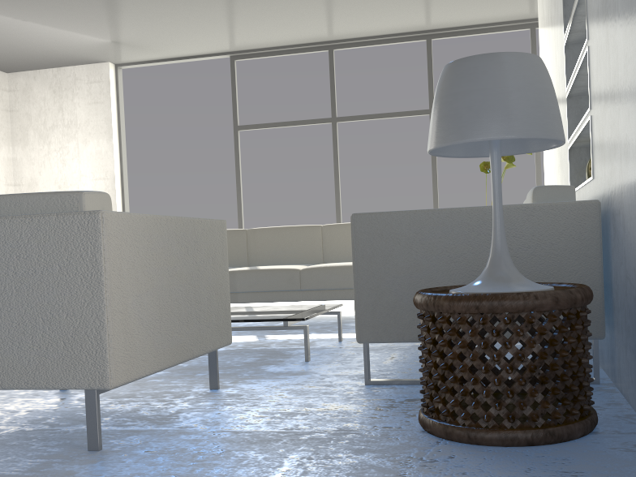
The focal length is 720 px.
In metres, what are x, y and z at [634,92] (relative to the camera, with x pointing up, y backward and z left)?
(0.36, -1.74, -0.77)

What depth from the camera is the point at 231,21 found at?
639cm

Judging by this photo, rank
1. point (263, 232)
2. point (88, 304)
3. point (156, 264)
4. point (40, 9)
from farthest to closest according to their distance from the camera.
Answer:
point (40, 9)
point (263, 232)
point (156, 264)
point (88, 304)

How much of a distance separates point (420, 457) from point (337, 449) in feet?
0.69

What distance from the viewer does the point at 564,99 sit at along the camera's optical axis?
3.66m

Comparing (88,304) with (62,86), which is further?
(62,86)

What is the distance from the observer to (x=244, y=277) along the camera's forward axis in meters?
4.63

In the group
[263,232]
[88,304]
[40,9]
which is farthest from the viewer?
[40,9]

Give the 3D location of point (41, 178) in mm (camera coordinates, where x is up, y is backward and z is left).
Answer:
(634, -7752, 2912)

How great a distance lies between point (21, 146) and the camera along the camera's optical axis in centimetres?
781

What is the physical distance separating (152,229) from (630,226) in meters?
1.28

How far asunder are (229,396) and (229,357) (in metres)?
0.92

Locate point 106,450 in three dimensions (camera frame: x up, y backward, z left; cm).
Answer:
(-53, -179, 52)

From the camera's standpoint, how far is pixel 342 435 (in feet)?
5.93

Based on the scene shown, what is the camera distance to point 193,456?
1.69 meters

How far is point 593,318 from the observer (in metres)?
2.22

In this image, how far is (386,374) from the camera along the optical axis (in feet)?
8.69

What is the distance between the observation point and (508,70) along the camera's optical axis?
1.71 m

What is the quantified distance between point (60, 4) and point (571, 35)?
4160 mm

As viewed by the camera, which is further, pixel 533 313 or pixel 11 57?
pixel 11 57

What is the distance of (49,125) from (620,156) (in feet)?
22.5

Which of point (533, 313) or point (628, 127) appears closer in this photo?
point (533, 313)

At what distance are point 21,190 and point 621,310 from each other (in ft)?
23.2
